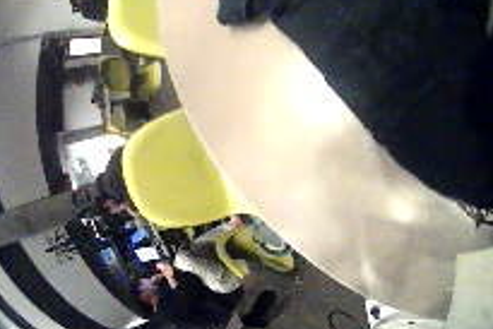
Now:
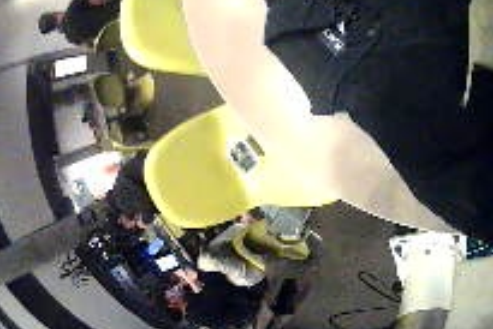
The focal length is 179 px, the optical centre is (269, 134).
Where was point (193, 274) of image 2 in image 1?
[170, 271]
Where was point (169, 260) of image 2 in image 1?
[150, 252]
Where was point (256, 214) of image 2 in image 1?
[243, 218]
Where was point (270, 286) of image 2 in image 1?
[245, 297]
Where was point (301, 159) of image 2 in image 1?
[246, 181]
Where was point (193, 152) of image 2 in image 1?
[175, 146]
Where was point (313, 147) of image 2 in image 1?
[261, 167]
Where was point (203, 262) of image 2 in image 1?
[179, 261]
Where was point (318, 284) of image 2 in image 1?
[298, 300]
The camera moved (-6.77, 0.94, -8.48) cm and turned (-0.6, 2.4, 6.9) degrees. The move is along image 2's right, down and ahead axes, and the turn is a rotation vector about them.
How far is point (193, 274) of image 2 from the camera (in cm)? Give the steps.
In image 1: (170, 271)
Lens distortion: too large to triangulate
Depth ≈ 108.0 cm
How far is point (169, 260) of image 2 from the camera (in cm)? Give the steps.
In image 1: (150, 252)
Lens distortion: too large to triangulate
Depth ≈ 113.9 cm
